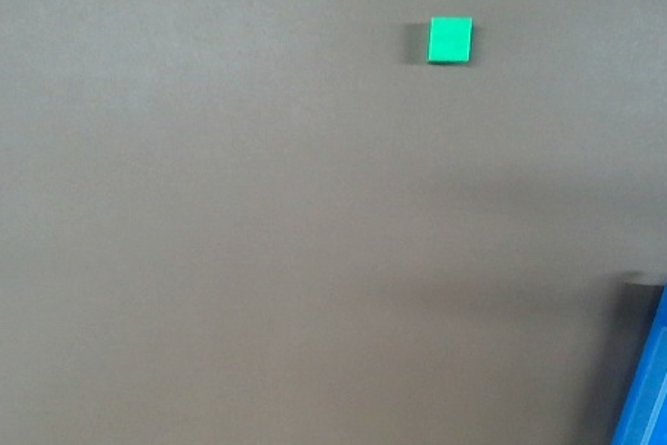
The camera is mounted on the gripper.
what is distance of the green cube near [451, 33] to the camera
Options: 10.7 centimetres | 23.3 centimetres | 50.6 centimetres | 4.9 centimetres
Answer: 50.6 centimetres
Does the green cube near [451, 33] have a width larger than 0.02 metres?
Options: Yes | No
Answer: Yes
